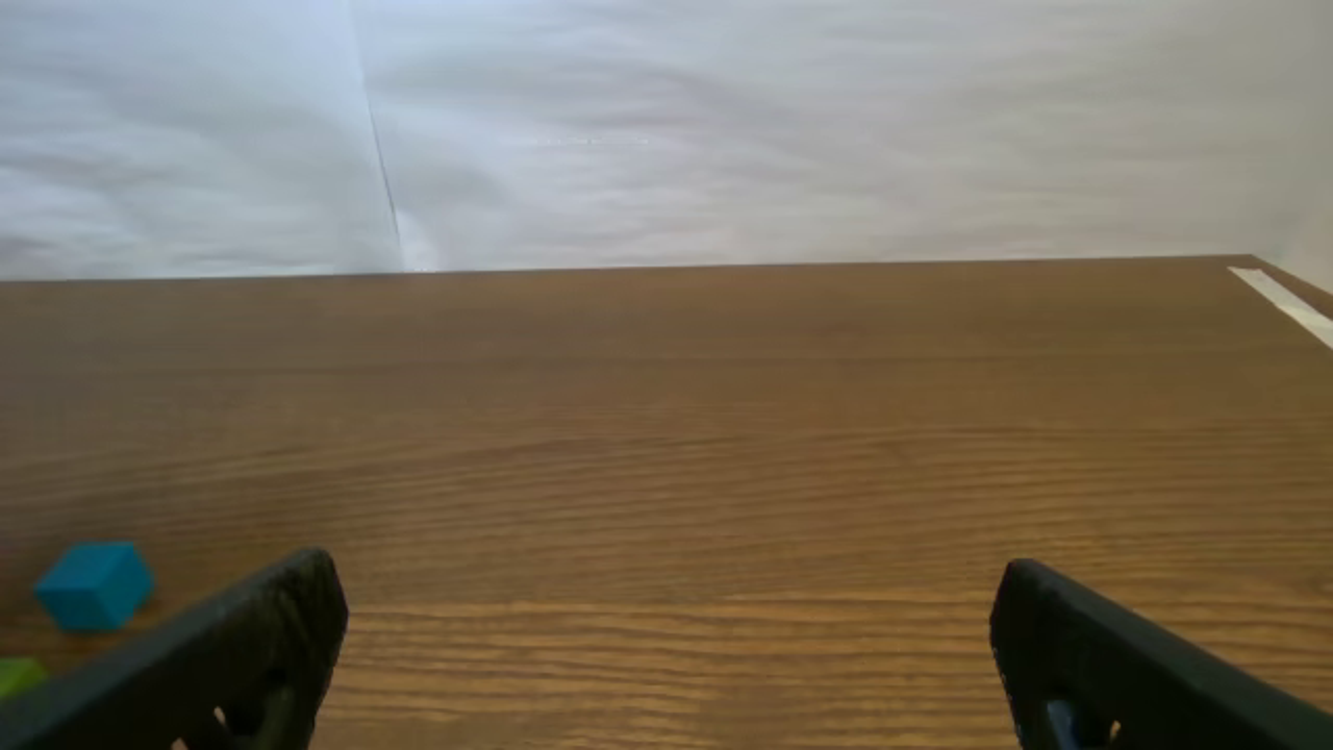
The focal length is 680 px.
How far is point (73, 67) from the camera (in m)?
0.538
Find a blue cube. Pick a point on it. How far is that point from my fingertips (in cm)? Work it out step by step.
Where the fingertips would meet: pixel (665, 592), depth ≈ 9.9 cm
Blue cube: pixel (94, 586), depth ≈ 29.1 cm
Forward = object depth − fingertip depth = 29.1 − 9.9 = 19.2 cm
Right of the fingertips ≈ -24.5 cm
Down from the fingertips ≈ 5.7 cm
Distance = √(forward² + right² + down²) = √(19.2² + (-24.5)² + 5.7²) = 31.6 cm
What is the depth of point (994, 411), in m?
0.438
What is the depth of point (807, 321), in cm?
54.6
